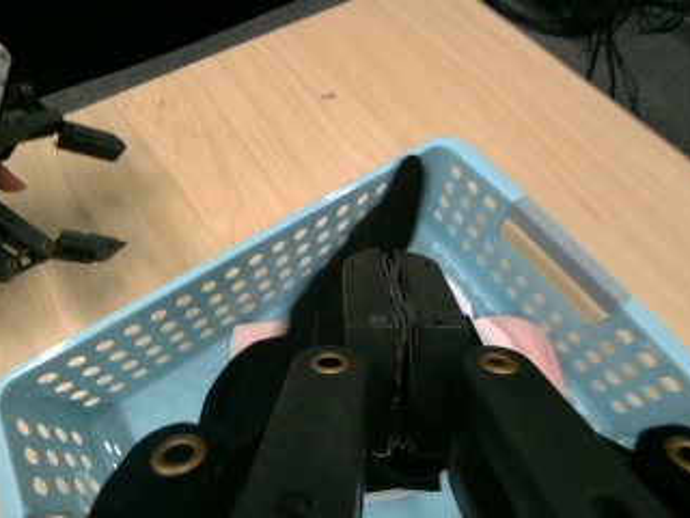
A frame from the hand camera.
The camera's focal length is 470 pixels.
Query: Depth reading at the black sock at (x=391, y=212)?
Result: 29.6 cm
Query: Has pixel (x=492, y=162) got more than 20 cm of space between it and the camera?
Result: yes
Query: Is distance camera to the basket at (x=583, y=268) smaller than 50 cm?
Result: yes
